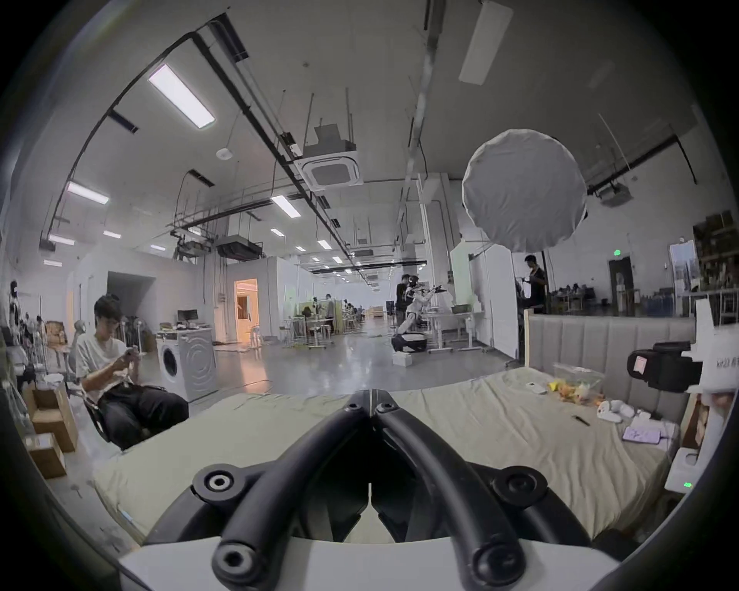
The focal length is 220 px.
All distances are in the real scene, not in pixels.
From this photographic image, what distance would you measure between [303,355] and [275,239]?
4930 millimetres

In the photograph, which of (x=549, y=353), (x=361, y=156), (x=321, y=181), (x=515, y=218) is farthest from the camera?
(x=361, y=156)

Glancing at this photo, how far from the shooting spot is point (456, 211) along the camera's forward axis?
6.288m

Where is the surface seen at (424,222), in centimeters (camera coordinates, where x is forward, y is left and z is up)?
(641.6, -169.3, 228.9)

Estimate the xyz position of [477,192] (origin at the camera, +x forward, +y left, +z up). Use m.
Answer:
(1.194, -0.686, 0.667)

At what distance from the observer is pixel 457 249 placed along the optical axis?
451.2 centimetres

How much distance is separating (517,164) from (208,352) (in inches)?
137.81

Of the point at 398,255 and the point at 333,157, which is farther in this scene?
the point at 398,255

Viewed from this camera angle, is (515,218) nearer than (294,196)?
Yes

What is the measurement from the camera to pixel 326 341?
6140mm

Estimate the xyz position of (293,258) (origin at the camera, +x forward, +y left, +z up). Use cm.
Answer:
(786.6, 289.4, 143.6)

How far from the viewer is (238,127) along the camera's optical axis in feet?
11.057

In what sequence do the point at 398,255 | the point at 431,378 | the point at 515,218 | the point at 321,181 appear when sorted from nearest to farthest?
the point at 515,218 → the point at 431,378 → the point at 321,181 → the point at 398,255

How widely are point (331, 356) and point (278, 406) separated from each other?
3.581 metres

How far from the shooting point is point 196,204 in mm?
5708

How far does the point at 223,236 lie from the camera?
5982mm

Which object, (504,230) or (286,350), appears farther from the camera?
(286,350)

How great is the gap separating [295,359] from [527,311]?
4.309 metres

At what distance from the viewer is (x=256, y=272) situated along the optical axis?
6851 millimetres

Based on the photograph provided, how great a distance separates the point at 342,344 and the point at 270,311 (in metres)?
2.820

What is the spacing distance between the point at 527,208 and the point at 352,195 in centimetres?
713.7

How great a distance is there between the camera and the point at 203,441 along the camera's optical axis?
59.9 cm

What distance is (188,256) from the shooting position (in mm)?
5707
